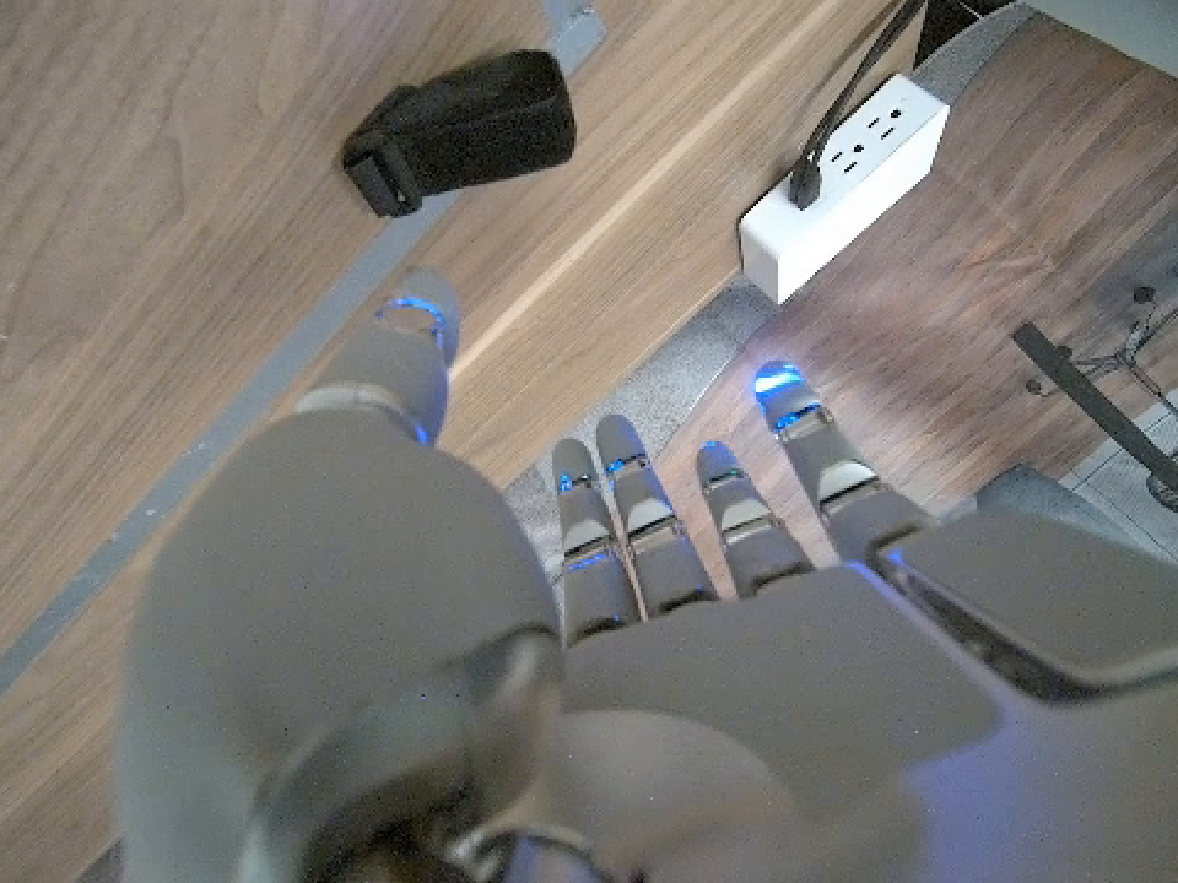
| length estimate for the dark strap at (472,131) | 3 inches. |
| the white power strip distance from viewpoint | 15 inches. |
